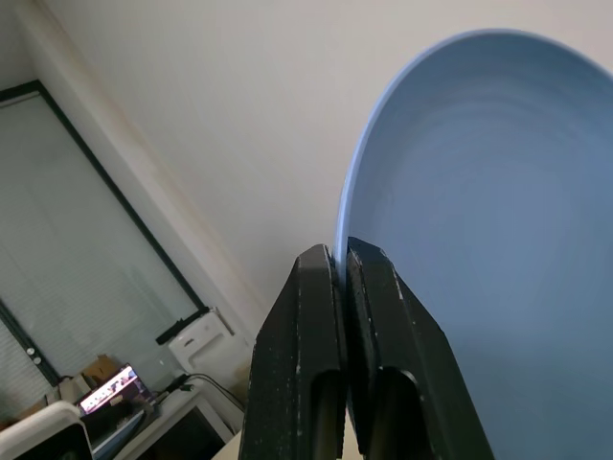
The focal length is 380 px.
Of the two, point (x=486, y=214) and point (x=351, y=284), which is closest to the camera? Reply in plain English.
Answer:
I'd say point (x=351, y=284).
